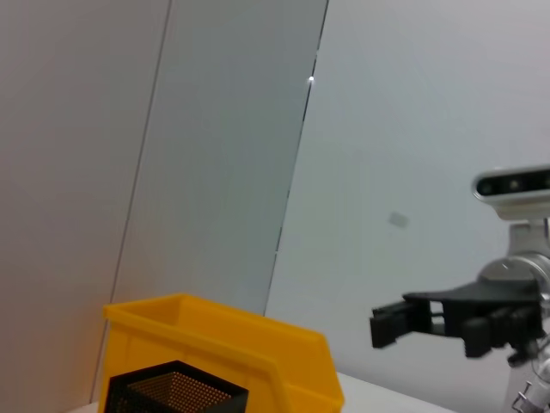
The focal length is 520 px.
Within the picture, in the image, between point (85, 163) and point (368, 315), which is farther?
point (368, 315)

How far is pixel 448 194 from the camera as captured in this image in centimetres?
83.4

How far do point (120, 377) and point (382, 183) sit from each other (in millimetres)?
602

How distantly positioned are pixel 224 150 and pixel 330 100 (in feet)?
0.921

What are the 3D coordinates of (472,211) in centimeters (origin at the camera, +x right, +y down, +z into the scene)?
(31.6, 0.4, 82.1)

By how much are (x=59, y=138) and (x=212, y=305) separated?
252 millimetres

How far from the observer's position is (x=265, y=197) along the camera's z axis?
847mm

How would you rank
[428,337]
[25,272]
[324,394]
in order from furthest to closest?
[428,337] → [324,394] → [25,272]

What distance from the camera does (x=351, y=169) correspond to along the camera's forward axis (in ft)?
2.917

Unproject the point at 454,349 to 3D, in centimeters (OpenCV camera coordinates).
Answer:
(28.6, 21.9, 81.8)

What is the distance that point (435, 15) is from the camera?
2.810ft

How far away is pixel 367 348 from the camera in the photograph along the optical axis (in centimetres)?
86.3

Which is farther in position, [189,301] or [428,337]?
[428,337]

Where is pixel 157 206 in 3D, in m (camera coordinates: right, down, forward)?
(-0.129, -0.003, 0.605)

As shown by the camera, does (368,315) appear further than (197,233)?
Yes

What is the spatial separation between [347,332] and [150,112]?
0.510 meters

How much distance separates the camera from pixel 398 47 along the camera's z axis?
0.873 m

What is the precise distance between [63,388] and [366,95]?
0.635 m

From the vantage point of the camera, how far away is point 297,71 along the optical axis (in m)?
0.867

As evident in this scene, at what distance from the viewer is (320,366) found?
551 mm

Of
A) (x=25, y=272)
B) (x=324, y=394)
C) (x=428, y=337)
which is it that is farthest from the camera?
(x=428, y=337)

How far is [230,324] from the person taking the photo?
23.24 inches

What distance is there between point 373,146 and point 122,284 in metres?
0.488
